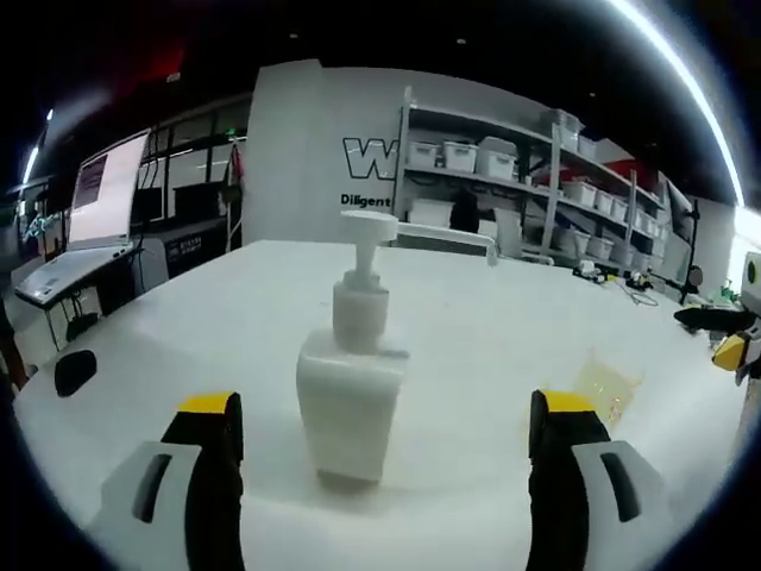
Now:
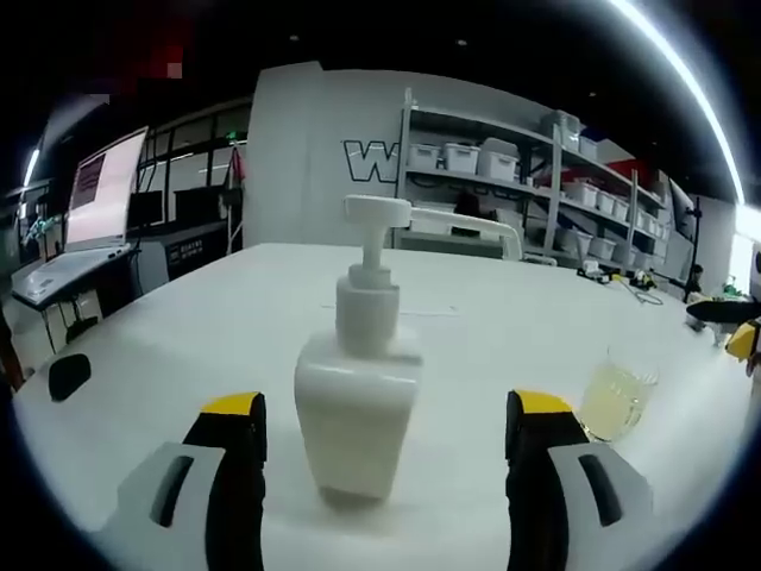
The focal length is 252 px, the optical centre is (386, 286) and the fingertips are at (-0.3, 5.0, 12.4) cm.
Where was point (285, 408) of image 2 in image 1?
[287, 397]
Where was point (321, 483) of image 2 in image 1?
[319, 466]
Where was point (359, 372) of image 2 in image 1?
[353, 365]
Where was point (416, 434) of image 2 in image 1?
[408, 423]
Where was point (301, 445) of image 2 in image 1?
[301, 430]
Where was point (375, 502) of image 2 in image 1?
[370, 485]
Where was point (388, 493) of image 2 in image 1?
[380, 476]
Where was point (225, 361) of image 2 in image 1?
[227, 356]
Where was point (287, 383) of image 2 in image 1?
[289, 375]
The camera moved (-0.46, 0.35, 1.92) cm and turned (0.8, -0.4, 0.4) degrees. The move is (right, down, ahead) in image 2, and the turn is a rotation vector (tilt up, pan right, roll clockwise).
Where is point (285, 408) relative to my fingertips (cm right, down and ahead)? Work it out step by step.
In image 1: (287, 397)
Lens distortion: too large to triangulate
Estimated depth ≈ 21.9 cm
Right of the camera ≈ -10.2 cm
Down from the camera ≈ 12.3 cm
Offset = (right, down, depth) - fingertips = (-10.2, 12.3, 21.9) - (-0.3, 5.0, 12.4) = (-9.9, 7.3, 9.5) cm
Is that point where the fingertips would close? no
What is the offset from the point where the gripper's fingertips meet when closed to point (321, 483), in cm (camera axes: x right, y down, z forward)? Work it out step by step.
In image 1: (319, 466)
Lens distortion: too large to triangulate
Estimated depth ≈ 13.1 cm
Right of the camera ≈ -4.5 cm
Down from the camera ≈ 13.7 cm
Offset = (right, down, depth) - fingertips = (-4.5, 13.7, 13.1) - (-0.3, 5.0, 12.4) = (-4.2, 8.7, 0.7) cm
Is that point where the fingertips would close? no
